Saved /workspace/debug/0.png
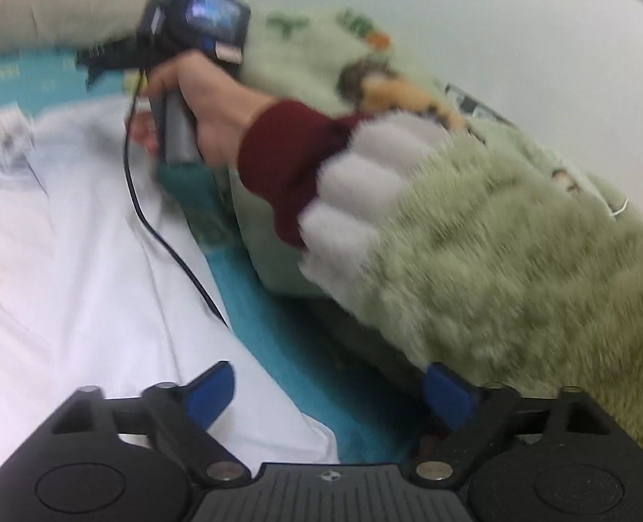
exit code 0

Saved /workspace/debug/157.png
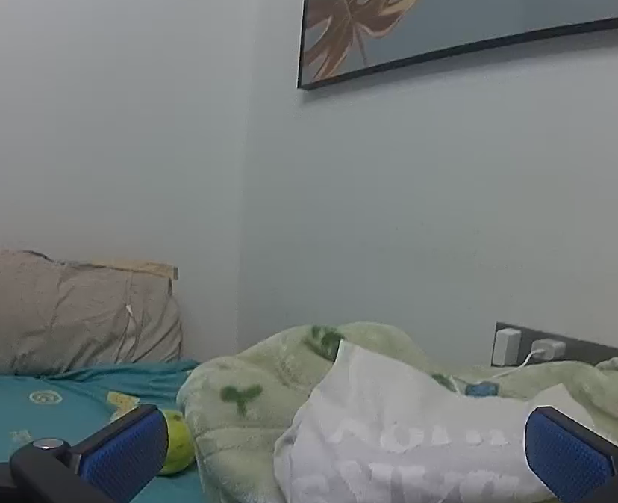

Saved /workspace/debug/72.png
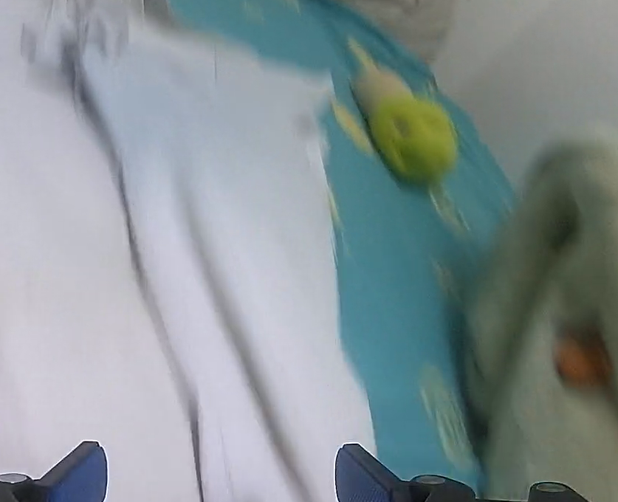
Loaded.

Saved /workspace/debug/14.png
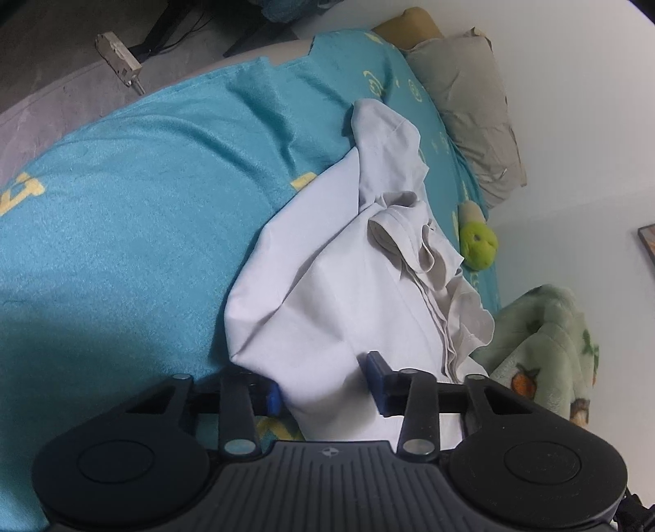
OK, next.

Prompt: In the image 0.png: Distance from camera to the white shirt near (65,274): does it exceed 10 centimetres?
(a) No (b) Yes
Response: (b) Yes

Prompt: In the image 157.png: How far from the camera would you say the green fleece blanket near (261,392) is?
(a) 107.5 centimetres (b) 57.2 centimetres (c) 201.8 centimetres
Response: (b) 57.2 centimetres

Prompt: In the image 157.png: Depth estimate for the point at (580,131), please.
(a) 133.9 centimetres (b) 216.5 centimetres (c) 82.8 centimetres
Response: (c) 82.8 centimetres

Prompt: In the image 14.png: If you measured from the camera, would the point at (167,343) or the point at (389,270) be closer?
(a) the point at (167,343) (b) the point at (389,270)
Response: (a) the point at (167,343)

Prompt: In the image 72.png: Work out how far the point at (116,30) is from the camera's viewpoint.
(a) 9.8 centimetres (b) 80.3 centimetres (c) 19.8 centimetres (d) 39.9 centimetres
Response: (d) 39.9 centimetres

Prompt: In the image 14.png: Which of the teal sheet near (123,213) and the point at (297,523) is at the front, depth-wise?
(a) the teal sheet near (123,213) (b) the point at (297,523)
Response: (b) the point at (297,523)

